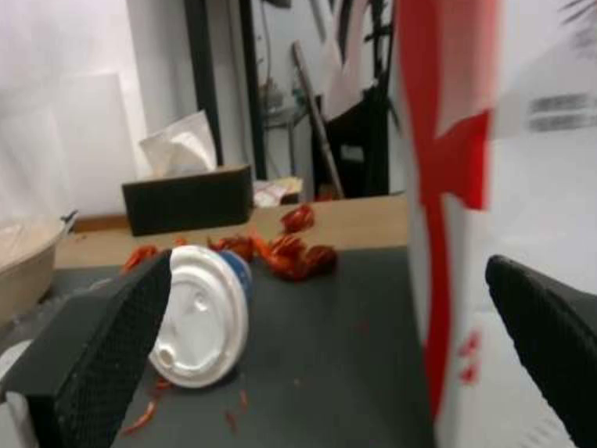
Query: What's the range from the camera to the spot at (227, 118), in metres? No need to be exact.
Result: Roughly 1.12 metres.
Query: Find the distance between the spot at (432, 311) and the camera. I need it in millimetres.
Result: 225 millimetres.
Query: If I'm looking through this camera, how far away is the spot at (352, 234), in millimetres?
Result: That's 597 millimetres.
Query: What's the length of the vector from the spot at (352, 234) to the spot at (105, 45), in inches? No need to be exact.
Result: The distance is about 22 inches.
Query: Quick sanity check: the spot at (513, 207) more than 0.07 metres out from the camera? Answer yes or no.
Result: yes
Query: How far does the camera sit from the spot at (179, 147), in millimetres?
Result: It's about 706 millimetres away.
